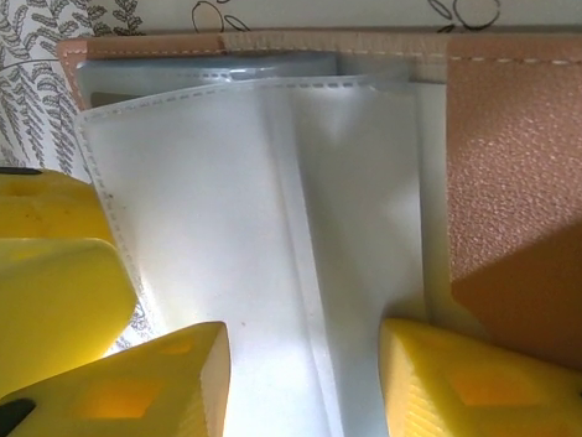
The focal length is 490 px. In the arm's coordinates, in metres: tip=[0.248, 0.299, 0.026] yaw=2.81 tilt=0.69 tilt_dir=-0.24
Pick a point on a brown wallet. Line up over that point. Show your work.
Brown wallet: at (570, 128)
Where the gripper would land: (318, 330)
Offset right in the picture ≈ 0.033 m
Offset up in the picture ≈ 0.052 m
Picture right, in the arm's axes = (cos(yaw), sin(yaw)) = (cos(2.81), sin(2.81)) = (-0.946, 0.326)
Picture up, in the arm's axes = (-sin(yaw), cos(yaw)) = (-0.326, -0.946)
Move = offset right × picture right + offset up × picture up = 0.033 × (-0.946, 0.326) + 0.052 × (-0.326, -0.946) = (-0.048, -0.038) m
Goal = tip + move = (0.248, 0.299) + (-0.048, -0.038) = (0.200, 0.261) m
Length of the move = √((-0.048)² + (-0.038)²) = 0.061 m
Lined up already (within 0.02 m)? 0.061 ≥ 0.02, so no
